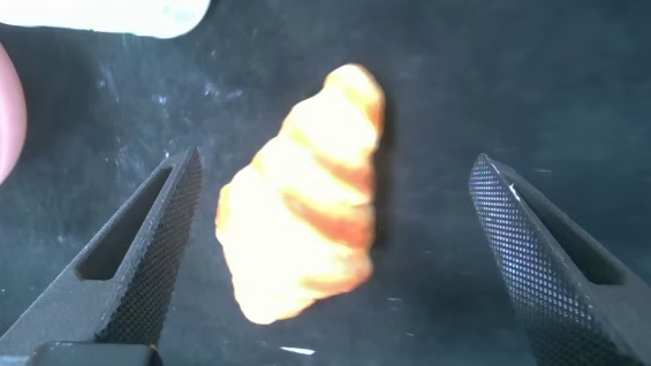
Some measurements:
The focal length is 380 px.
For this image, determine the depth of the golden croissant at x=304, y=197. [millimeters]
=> Close to 168 millimeters.
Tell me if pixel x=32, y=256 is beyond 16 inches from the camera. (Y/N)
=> N.
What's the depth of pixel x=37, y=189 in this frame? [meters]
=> It's roughly 0.241 meters from the lens.
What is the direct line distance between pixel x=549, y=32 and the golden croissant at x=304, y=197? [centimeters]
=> Roughly 12.8 centimeters.
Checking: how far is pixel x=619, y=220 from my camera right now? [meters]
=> Roughly 0.184 meters from the viewpoint.
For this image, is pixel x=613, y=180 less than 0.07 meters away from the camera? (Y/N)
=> N.
